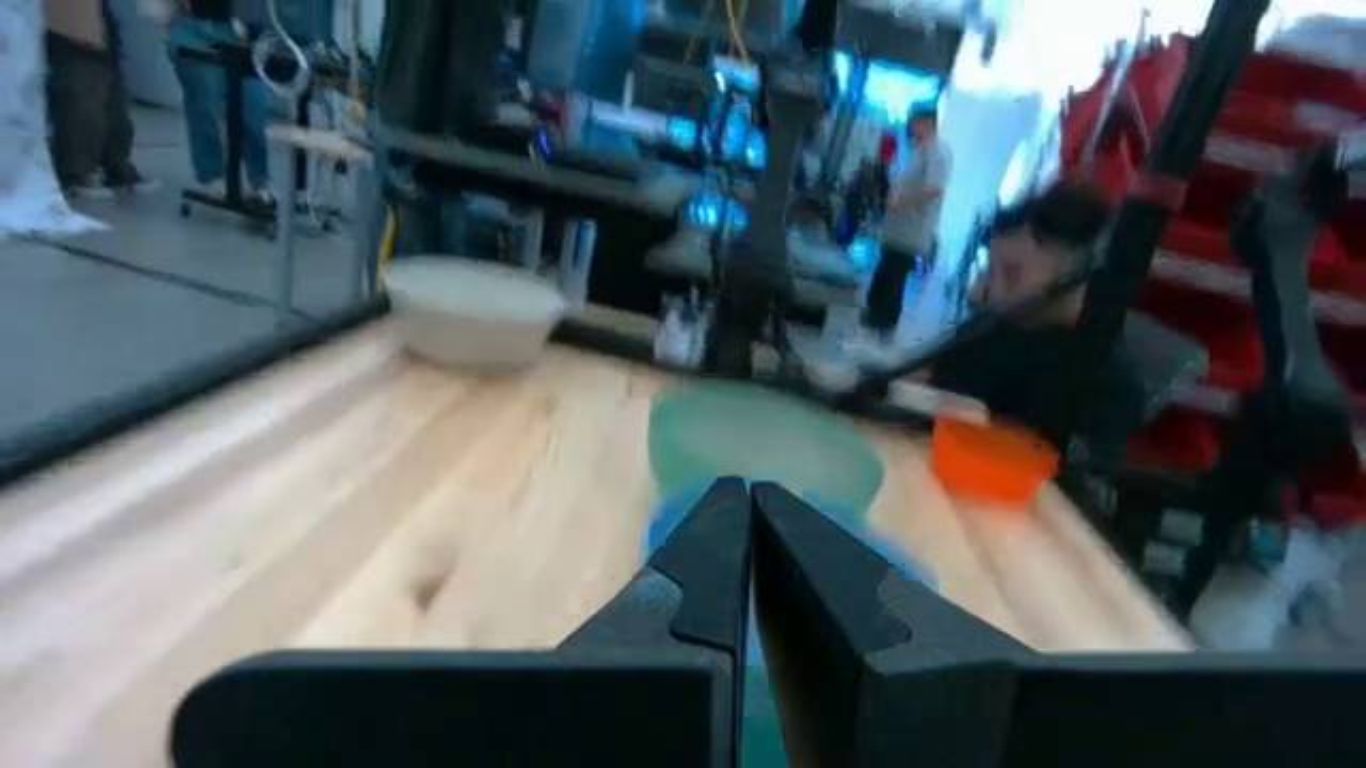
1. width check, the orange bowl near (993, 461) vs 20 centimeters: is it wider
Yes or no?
No.
